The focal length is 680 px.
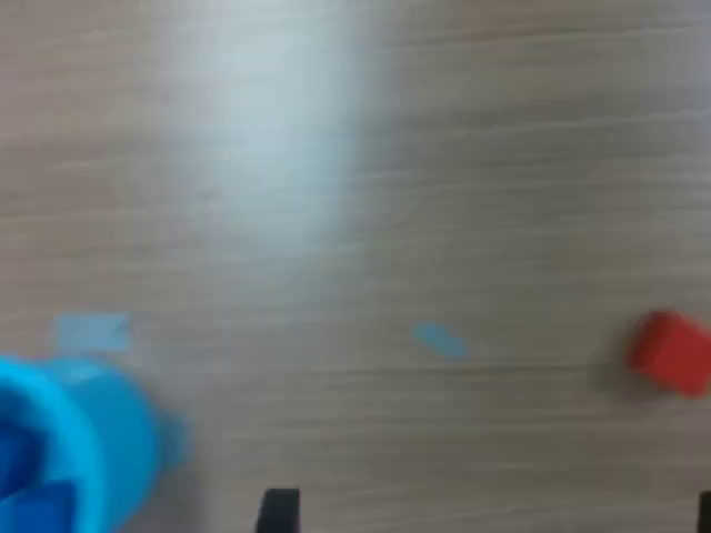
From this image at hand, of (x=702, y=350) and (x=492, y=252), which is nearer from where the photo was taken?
(x=702, y=350)

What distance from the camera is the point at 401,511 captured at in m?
0.303

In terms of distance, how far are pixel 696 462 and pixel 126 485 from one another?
0.236 metres

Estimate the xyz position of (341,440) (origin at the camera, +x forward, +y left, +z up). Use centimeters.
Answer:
(30.5, 0.6, -7.7)

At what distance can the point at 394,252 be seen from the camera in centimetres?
30.3

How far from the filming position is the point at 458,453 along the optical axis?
0.300 metres

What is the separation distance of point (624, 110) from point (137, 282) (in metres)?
0.229

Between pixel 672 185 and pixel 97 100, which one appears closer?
pixel 672 185

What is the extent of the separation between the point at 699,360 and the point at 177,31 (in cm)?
26.3

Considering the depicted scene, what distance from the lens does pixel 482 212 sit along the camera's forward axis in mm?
299

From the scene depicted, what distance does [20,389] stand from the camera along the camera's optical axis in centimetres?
24.5

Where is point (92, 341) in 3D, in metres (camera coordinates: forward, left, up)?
(0.316, 0.121, -0.034)

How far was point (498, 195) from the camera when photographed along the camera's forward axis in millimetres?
299

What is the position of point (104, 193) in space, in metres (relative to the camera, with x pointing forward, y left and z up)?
(0.316, 0.115, 0.035)

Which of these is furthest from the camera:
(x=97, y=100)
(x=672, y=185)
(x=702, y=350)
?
(x=97, y=100)

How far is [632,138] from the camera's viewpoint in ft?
0.963

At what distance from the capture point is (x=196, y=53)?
1.022ft

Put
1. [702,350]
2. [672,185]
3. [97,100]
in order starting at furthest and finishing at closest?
1. [97,100]
2. [672,185]
3. [702,350]

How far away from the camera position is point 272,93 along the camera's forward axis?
1.011 feet

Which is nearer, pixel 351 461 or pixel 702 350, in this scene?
pixel 702 350

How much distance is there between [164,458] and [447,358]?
0.136m

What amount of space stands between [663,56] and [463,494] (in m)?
0.208

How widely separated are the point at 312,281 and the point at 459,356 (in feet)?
0.241
